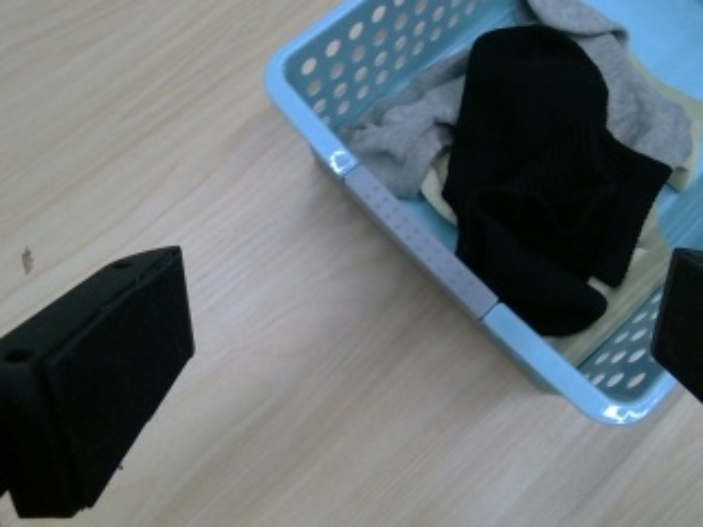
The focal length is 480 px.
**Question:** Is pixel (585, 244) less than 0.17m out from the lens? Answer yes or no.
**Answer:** no

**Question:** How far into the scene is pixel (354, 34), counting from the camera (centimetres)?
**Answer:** Roughly 23.5cm.

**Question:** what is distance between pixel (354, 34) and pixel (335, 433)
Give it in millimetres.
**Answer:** It's about 203mm.

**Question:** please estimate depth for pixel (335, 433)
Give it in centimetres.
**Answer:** 25.0cm from the camera.

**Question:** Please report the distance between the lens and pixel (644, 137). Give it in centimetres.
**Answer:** Depth: 24.9cm.

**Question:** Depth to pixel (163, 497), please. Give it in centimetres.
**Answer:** Pixel (163, 497) sits about 24.9cm away.

